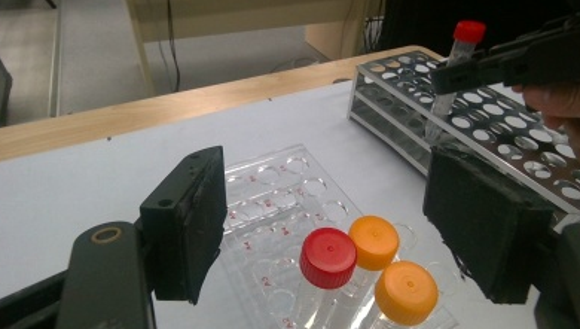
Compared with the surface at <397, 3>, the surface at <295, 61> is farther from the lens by 0.8 m.
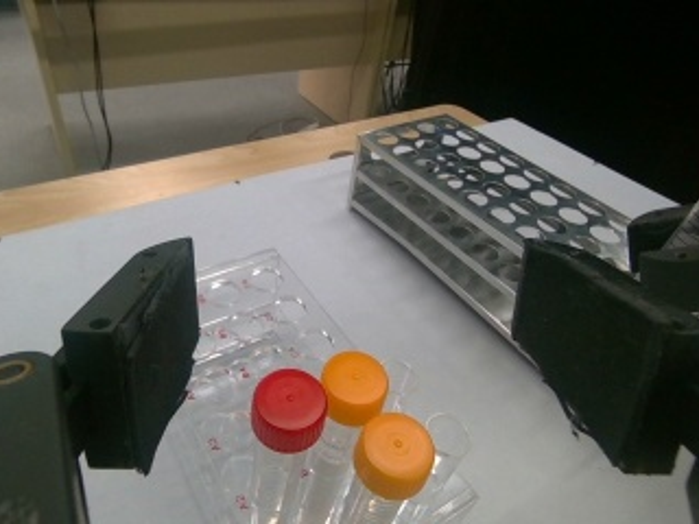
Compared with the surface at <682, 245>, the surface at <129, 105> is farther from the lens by 1.9 m.
